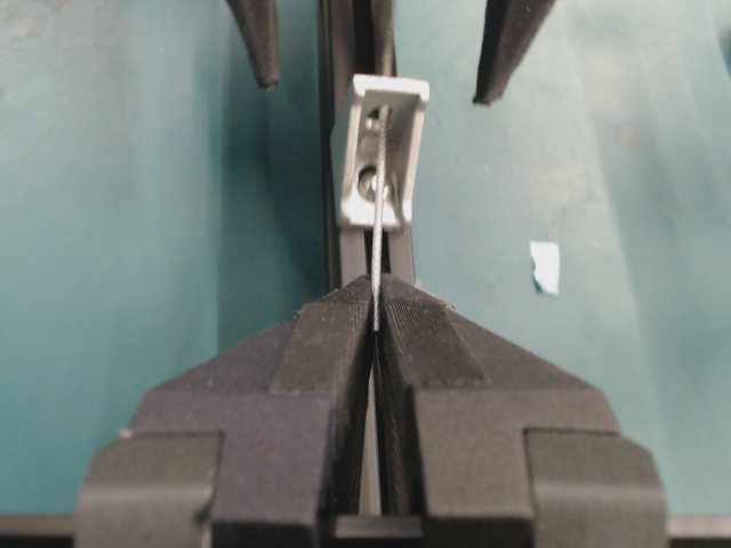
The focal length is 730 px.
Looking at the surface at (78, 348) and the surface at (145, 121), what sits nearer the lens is the surface at (78, 348).
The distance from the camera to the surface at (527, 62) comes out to 27.1 cm.
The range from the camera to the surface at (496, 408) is 6.7 cm.
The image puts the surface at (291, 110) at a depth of 24.0 cm.
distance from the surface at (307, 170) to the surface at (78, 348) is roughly 12.8 cm
